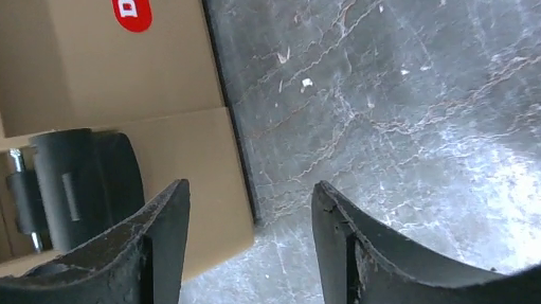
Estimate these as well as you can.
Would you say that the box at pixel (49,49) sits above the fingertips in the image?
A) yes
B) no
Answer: A
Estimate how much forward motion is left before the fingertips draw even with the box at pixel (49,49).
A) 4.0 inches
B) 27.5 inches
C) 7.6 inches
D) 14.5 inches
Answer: A
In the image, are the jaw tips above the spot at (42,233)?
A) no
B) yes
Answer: B
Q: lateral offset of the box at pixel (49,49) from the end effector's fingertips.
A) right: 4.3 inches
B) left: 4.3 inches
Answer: B
